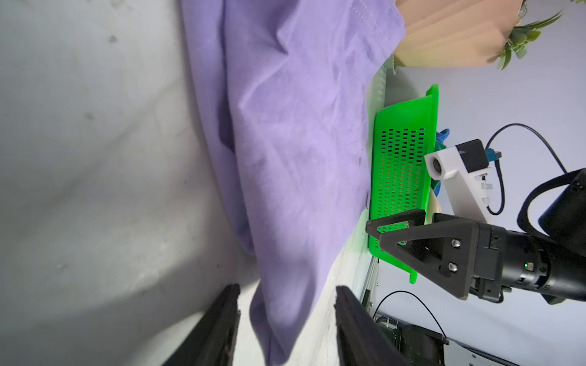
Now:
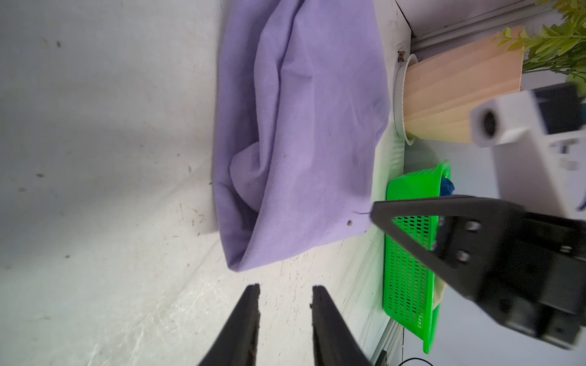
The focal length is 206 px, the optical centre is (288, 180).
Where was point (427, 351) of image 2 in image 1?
[413, 281]
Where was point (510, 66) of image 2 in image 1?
out of view
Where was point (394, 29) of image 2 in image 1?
out of view
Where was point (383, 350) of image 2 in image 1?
[366, 290]
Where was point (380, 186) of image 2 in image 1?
[371, 114]
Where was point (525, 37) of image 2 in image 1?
out of view
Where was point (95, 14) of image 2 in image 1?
out of view
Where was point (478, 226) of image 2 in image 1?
moved
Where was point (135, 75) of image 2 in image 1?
out of view
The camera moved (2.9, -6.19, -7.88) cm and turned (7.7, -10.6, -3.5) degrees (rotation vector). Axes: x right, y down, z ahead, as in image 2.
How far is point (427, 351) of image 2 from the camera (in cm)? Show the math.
Match in image 1: (413, 281)
Lens distortion: small, but non-square pixels can throw off triangulation
Depth by eye: about 40.3 cm
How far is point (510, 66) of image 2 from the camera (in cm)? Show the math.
Match in image 1: out of view, so can't triangulate
Depth by eye: about 32.3 cm
